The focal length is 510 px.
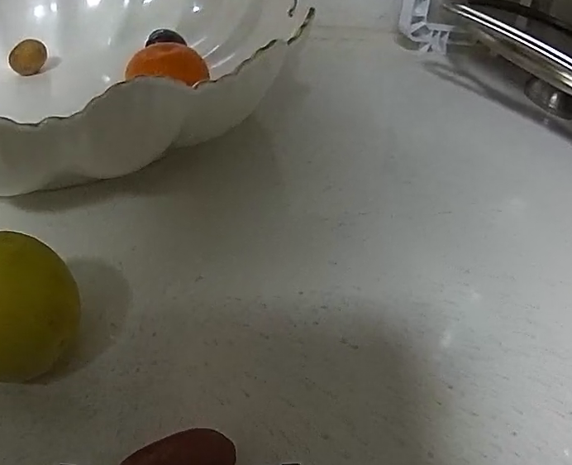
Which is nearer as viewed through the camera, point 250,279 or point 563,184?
point 250,279

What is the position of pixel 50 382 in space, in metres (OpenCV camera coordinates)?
(-0.077, 0.048, 0.149)

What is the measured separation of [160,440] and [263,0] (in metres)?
0.27

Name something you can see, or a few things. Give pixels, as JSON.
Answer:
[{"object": "glass lid", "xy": [542, 52]}]

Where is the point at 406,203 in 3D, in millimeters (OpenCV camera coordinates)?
(60, -16, 252)

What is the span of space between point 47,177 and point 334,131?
0.555ft

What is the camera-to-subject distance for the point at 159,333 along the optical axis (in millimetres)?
172

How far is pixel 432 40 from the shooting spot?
0.44 meters

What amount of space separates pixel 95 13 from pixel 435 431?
0.36m

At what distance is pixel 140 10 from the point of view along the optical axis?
35.3cm

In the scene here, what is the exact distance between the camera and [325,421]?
154 millimetres

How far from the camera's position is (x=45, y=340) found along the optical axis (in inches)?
5.22

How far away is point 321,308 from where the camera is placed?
0.19 meters

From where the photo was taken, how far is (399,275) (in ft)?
0.69

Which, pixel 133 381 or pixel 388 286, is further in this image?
pixel 388 286

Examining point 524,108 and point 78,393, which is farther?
point 524,108

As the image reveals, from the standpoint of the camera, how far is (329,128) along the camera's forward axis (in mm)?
301

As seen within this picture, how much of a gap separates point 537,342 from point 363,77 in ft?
0.80
